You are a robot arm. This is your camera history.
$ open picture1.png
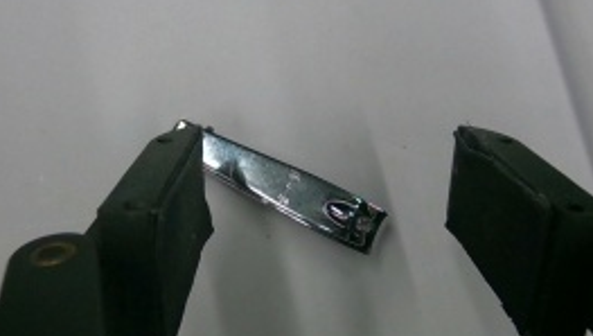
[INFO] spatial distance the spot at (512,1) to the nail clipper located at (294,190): 3.3 inches
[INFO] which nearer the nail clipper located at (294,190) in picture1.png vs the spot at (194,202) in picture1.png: the spot at (194,202) in picture1.png
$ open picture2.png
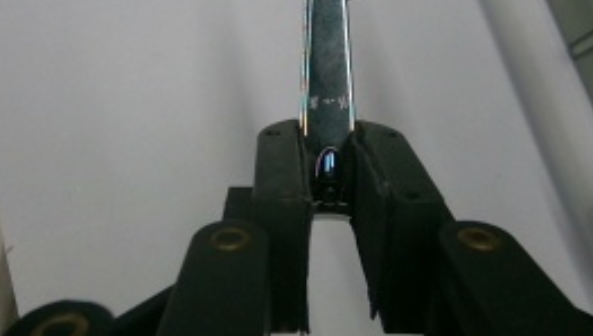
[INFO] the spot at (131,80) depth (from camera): 6.2 inches
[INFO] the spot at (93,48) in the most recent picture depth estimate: 6.3 inches
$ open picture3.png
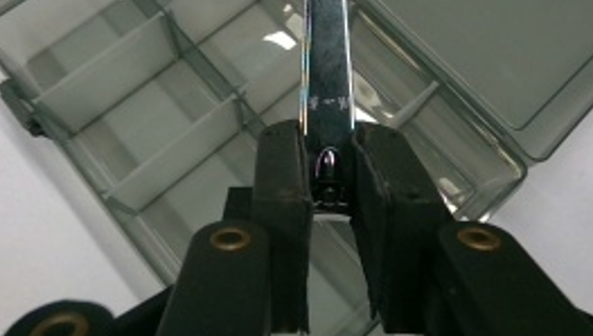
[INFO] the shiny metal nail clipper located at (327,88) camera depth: 3.6 inches
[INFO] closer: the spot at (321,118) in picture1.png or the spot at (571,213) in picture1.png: the spot at (571,213) in picture1.png
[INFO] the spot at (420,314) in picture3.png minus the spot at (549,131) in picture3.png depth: -5.9 inches
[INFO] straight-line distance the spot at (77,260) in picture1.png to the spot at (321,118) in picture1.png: 3.2 inches
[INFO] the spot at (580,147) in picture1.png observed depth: 5.3 inches
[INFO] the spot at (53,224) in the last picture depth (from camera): 8.5 inches
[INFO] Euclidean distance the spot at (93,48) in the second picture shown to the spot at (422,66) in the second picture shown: 4.3 inches
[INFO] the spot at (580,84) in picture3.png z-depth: 9.2 inches
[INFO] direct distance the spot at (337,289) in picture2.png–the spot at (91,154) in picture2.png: 3.5 inches
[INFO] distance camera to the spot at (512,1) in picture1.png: 5.4 inches
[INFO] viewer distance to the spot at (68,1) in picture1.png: 5.1 inches
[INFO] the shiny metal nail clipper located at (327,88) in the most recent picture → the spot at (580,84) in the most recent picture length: 7.7 inches
